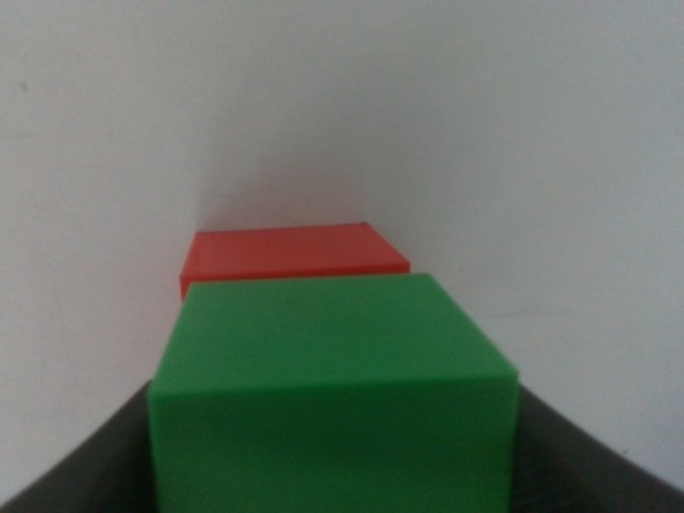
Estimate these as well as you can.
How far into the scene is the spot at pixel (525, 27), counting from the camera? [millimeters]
The spot at pixel (525, 27) sits about 189 mm away.
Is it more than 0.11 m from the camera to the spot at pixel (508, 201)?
yes
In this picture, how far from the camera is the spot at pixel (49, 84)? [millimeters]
I'd estimate 170 mm.
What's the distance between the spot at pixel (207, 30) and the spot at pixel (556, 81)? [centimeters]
I get 10.2 cm.
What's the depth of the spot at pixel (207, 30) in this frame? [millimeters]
About 175 mm.
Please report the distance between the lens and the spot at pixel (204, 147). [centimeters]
Its depth is about 18.0 cm.
